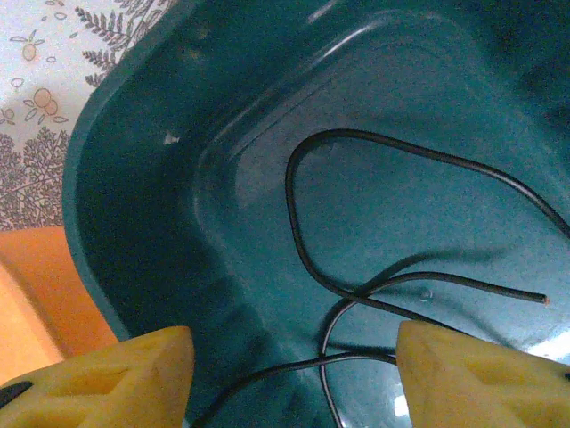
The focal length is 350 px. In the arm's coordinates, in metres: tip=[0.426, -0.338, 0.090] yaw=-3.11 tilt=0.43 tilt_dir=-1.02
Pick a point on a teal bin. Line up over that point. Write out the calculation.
Teal bin: pixel (184, 140)
Spot straight below the gripper: (324, 281)
Error right in the image ≈ -0.055 m
Error up in the image ≈ 0.062 m
Image right, in the arm's axes = (cos(yaw), sin(yaw)) = (cos(-3.11), sin(-3.11)) = (-1.000, -0.032)
Image up, in the arm's axes = (-sin(yaw), cos(yaw)) = (0.032, -1.000)
Move = error right · image right + error up · image up = -0.055 · (-1.000, -0.032) + 0.062 · (0.032, -1.000) = (0.057, -0.060) m
New position = tip + move = (0.426, -0.338) + (0.057, -0.060) = (0.483, -0.398) m
Length of the move = √(0.057² + (-0.060)²) = 0.083 m
Lined up already (within 0.02 m)? 0.083 ≥ 0.02, so no
